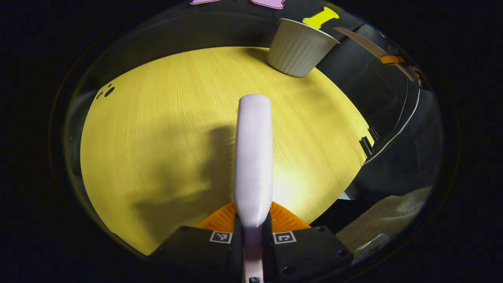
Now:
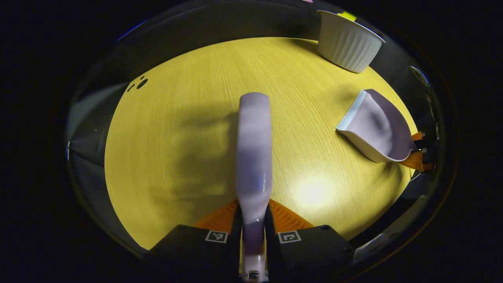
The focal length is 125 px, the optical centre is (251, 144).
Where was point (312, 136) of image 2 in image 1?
hidden
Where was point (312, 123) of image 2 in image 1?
hidden
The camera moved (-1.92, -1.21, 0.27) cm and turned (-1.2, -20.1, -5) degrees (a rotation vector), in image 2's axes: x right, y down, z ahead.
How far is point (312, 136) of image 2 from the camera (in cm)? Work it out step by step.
In image 1: hidden, so can't triangulate
Estimated depth ≈ 19.5 cm
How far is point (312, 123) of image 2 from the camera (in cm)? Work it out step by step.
In image 1: hidden, so can't triangulate
Estimated depth ≈ 20.2 cm
